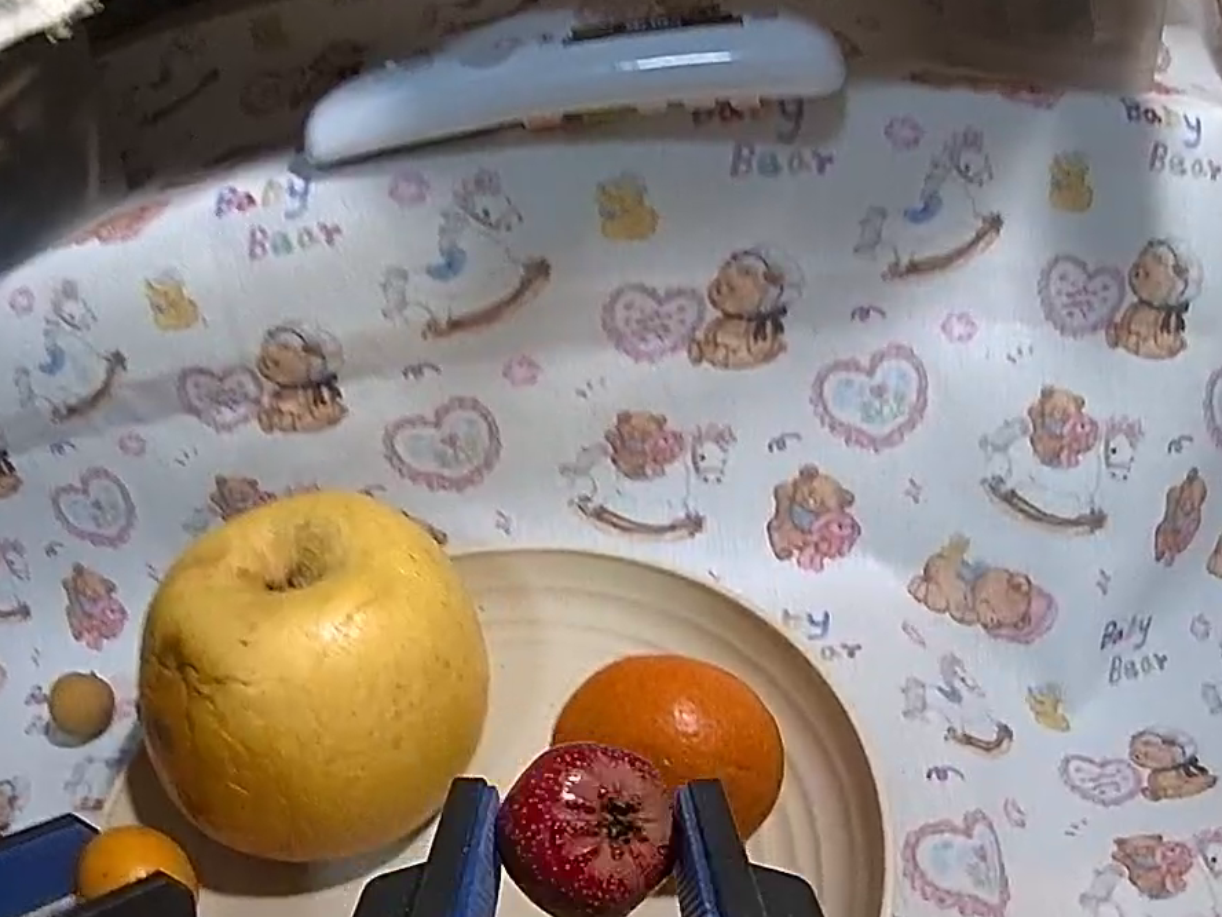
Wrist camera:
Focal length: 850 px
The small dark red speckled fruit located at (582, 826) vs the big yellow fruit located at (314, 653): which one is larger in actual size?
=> The big yellow fruit.
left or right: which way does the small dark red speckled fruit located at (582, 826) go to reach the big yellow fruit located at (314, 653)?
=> Left.
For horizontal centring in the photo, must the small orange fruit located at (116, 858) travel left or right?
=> Right.
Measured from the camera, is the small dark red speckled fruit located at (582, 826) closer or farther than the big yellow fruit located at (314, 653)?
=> Closer.
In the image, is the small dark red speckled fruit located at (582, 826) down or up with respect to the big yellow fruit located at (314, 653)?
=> Down.
